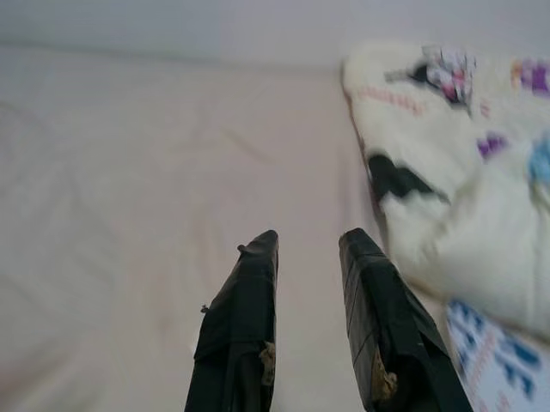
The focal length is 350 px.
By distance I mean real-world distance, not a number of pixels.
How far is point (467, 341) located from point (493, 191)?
0.615 feet

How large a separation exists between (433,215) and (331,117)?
364mm

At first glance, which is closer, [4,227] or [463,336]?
[463,336]

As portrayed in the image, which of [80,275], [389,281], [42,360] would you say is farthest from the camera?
[80,275]

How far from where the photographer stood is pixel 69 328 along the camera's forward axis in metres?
0.399

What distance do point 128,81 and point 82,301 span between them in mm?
602

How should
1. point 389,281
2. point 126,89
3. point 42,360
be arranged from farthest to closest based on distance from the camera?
point 126,89
point 42,360
point 389,281

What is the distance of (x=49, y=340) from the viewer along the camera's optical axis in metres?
0.388

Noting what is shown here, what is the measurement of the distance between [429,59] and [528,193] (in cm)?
53.0

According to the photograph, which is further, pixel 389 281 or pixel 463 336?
pixel 463 336

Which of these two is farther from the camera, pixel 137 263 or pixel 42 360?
pixel 137 263

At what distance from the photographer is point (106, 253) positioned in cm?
47.5

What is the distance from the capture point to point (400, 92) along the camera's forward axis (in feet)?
2.516

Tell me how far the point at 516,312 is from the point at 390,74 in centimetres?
60.2

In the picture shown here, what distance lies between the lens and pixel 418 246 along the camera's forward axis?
438mm

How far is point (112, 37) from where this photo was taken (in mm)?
919

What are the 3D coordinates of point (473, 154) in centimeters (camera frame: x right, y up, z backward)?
(35.0, 8.6, -61.3)

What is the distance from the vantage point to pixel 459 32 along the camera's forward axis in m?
0.862

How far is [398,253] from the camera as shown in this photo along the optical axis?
1.506ft

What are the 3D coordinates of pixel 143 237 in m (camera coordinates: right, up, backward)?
(-0.193, -0.050, -0.500)

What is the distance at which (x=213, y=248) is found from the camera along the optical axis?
0.496 m

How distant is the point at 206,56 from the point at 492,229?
81.2cm

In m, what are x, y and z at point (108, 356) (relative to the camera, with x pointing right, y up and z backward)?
(-0.186, -0.171, -0.382)
